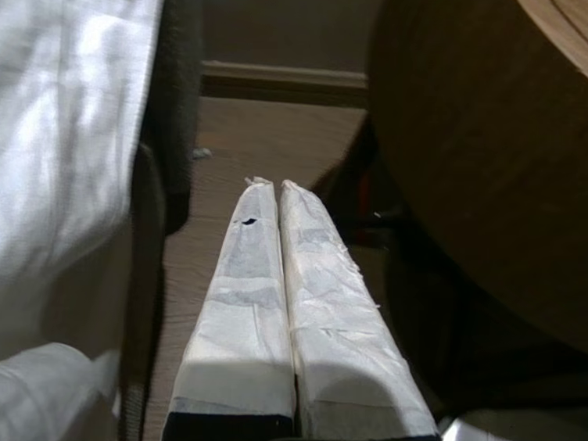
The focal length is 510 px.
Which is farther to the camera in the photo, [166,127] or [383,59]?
[166,127]

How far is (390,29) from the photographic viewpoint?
330 millimetres

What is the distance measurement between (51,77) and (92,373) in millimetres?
136

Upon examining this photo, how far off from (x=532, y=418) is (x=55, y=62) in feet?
1.61

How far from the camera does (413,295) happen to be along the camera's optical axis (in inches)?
30.72

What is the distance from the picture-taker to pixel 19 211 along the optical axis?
6.44 inches

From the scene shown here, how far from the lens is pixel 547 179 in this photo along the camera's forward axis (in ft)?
0.79

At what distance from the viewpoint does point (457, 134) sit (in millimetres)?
276

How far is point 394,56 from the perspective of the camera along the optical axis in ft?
1.07

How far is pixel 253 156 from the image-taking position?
82.5cm

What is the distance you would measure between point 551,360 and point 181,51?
1.479 ft

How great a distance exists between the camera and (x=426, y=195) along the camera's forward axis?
32.3cm

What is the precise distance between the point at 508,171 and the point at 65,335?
23.7 centimetres

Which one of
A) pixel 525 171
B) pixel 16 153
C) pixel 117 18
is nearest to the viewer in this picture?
pixel 16 153

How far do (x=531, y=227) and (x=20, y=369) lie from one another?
0.24 metres

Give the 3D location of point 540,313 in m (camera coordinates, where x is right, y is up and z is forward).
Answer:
(0.140, -0.053, 0.308)

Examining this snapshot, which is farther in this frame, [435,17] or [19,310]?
[435,17]

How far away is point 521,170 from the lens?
24.8 cm

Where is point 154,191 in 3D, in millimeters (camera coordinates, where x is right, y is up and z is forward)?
(-137, 30, 491)

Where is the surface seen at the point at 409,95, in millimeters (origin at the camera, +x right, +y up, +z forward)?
(68, 74, 311)

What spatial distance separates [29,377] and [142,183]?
1.001 feet

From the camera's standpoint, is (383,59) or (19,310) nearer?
(19,310)

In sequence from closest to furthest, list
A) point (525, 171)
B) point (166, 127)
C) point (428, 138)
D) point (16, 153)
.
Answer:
1. point (16, 153)
2. point (525, 171)
3. point (428, 138)
4. point (166, 127)
